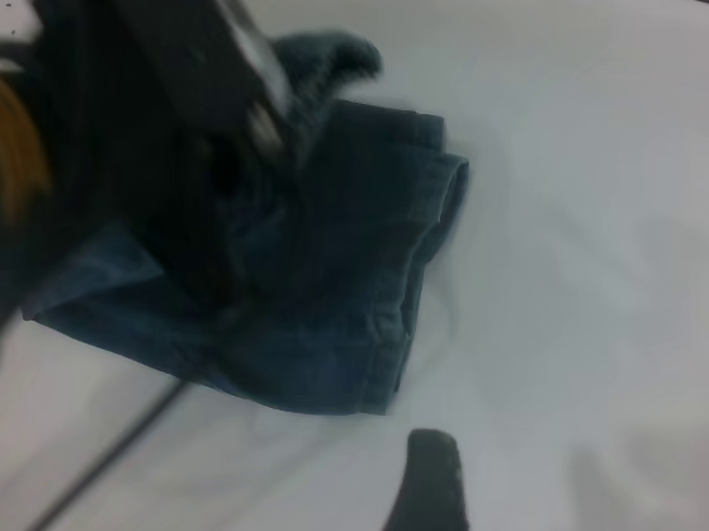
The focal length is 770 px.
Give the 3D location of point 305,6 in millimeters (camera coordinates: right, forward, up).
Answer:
(-36, 563, 187)

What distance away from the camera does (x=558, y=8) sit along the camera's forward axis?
0.516m

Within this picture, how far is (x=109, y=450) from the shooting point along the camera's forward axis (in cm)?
50.1

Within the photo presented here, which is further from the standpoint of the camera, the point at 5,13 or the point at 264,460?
the point at 5,13

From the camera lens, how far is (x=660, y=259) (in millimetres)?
456

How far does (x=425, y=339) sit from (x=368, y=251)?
6.7cm

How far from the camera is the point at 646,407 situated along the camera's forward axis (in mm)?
436

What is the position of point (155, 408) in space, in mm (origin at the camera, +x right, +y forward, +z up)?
(-129, 502, -93)

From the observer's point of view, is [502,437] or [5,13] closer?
[502,437]

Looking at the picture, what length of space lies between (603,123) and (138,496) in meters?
0.374

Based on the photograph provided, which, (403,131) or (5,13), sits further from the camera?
(5,13)

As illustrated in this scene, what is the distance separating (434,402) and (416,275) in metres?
0.078

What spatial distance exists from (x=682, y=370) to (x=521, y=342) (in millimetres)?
89

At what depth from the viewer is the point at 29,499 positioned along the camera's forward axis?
0.505 meters

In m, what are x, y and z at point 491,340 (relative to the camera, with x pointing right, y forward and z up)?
(0.083, 0.466, -0.045)

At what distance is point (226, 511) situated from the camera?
473 mm

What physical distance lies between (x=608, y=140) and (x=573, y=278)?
0.300 feet

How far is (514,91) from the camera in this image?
507 millimetres

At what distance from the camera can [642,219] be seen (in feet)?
1.525

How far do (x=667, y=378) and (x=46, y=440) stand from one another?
391 millimetres

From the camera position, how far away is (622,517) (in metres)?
0.424
